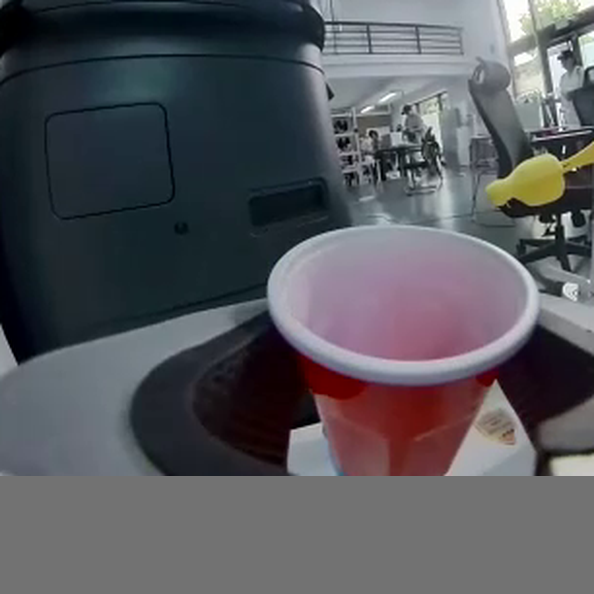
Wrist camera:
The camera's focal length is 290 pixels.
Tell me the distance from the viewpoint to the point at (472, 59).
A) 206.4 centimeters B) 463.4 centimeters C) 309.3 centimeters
B)
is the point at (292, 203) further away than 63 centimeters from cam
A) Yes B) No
B)
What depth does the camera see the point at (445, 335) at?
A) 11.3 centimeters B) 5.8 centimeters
A)
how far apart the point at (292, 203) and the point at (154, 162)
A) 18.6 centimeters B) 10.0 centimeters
A)
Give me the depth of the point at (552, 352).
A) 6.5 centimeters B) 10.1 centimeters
A)
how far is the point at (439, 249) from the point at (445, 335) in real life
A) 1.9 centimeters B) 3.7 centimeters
B)
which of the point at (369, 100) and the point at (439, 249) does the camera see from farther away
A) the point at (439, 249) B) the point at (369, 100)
B)
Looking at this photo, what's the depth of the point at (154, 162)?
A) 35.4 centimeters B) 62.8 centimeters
A)
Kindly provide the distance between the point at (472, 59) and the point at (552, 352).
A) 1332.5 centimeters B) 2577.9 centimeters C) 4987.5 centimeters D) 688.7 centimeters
D)
